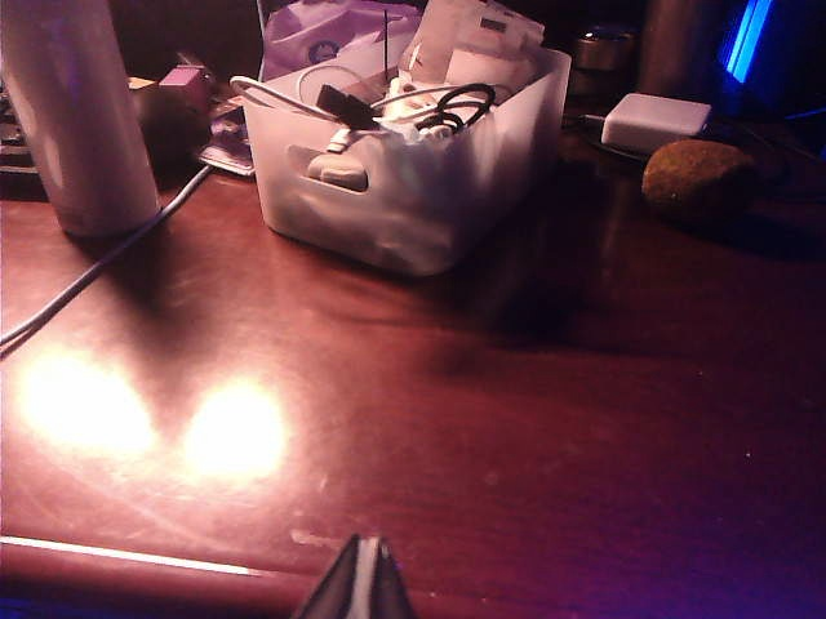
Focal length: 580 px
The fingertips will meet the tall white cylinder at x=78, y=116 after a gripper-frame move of 196mm left, 12mm up and 290mm forward.
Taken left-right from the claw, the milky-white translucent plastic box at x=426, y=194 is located 8mm right.
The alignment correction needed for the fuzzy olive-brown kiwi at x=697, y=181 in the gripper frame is 181mm right and 30mm down.
